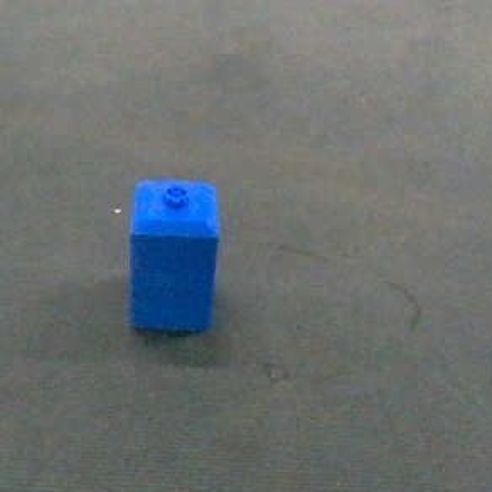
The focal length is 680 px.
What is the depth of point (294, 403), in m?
0.34
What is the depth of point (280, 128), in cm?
58.9
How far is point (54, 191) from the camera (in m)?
0.49
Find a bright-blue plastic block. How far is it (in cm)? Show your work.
Location: (174, 214)
Edges: (170, 328), (178, 180)
Size in pixels = √((178 - 170)² + (328 - 180)²) = 148 px
Real size ≈ 8.3 cm
Depth = focal length · real size / size in pixels = 680 · 8.3 / 148 = 38.1 cm
